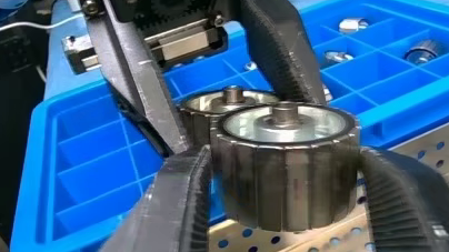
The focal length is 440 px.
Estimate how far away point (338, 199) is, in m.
0.10
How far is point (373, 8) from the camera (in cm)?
45.1
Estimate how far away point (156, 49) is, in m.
0.16
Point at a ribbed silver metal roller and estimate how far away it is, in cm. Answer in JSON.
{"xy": [286, 155], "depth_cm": 9.2}
